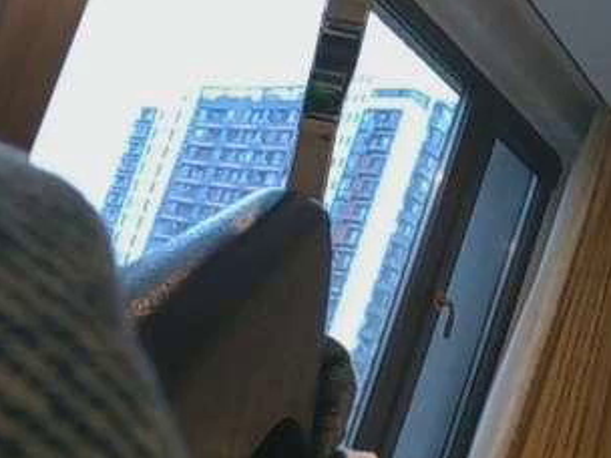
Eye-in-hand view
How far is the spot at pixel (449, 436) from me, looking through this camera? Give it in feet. 8.1
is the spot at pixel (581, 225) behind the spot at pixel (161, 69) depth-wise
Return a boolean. True
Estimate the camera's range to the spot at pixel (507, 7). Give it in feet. 6.9
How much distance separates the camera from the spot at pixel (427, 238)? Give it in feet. 7.3
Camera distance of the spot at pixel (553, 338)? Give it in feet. 7.3
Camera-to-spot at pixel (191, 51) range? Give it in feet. 5.2
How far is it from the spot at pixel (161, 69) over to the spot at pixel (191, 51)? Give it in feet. 0.3
